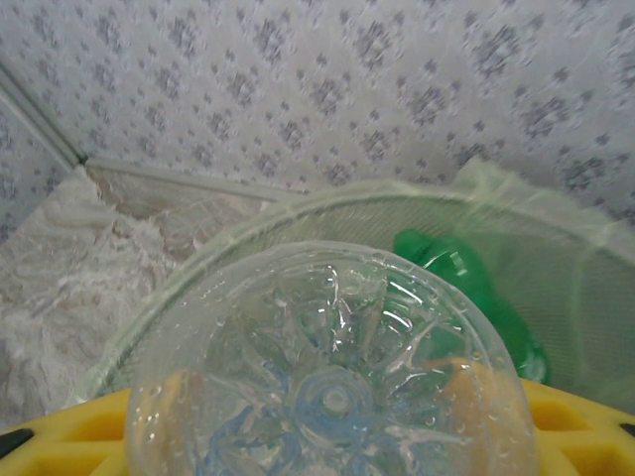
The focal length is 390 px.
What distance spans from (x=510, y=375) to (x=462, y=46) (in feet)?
1.194

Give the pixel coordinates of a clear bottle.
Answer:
[332,387]

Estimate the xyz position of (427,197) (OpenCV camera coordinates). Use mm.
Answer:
(54, -20, 193)

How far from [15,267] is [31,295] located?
73mm

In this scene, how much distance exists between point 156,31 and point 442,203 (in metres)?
0.441

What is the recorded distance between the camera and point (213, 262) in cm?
18.8

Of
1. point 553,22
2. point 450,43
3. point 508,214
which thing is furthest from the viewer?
point 450,43

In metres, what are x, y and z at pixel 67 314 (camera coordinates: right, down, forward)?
(-0.342, 0.104, 0.523)

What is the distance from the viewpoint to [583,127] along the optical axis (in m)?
0.377

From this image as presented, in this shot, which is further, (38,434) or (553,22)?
(553,22)

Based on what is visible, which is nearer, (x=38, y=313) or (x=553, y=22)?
(x=553, y=22)

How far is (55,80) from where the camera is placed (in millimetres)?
609

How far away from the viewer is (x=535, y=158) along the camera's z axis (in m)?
0.423

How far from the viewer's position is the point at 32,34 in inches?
21.33

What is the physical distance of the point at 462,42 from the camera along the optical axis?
35.4cm

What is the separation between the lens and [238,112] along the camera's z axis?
0.525m

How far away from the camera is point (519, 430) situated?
0.061 meters

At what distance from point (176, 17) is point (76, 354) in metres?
0.427
